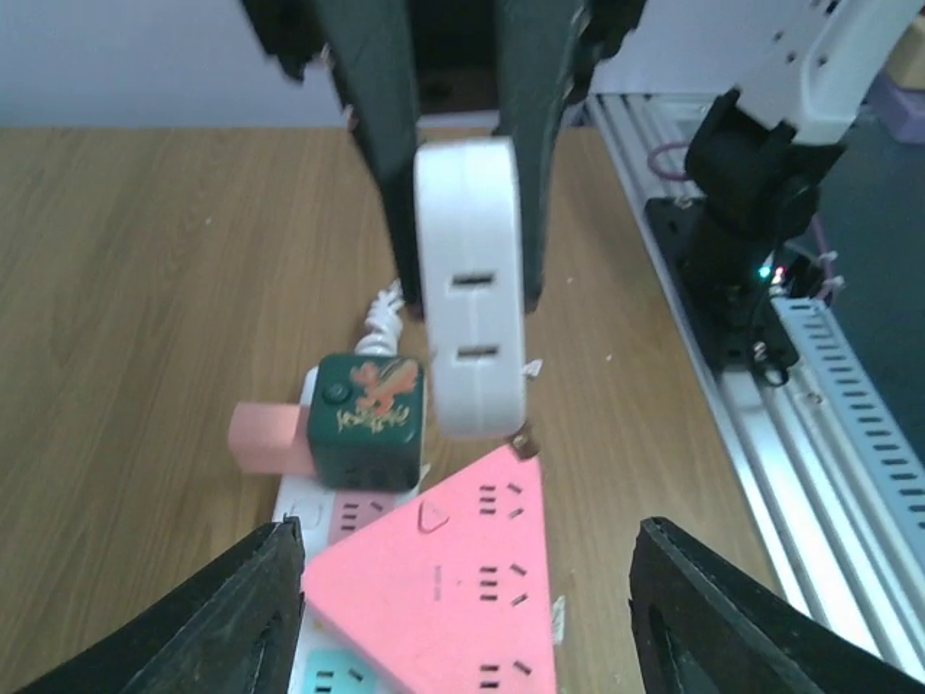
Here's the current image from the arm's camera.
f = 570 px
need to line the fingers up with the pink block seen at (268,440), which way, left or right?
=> left
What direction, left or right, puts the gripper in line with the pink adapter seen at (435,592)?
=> left
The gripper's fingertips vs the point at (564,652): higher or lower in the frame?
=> higher
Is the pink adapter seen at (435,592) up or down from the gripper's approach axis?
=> down
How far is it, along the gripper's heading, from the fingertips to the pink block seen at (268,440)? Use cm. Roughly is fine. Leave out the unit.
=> 17
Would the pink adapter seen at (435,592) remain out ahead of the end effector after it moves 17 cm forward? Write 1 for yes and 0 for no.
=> 0
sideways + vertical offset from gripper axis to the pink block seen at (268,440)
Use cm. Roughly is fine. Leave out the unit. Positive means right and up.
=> [-10, -9]
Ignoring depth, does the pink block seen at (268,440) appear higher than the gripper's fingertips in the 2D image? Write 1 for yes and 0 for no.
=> 1
